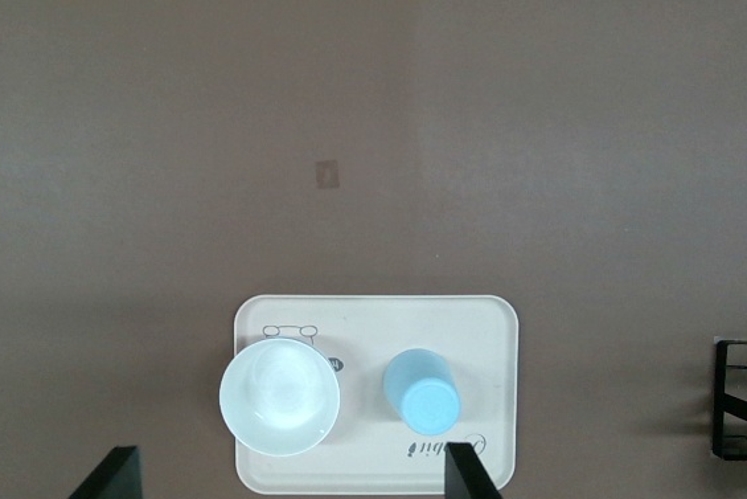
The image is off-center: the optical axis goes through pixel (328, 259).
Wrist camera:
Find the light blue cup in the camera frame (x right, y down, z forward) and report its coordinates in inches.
(3.3, 4.6, 18.6)
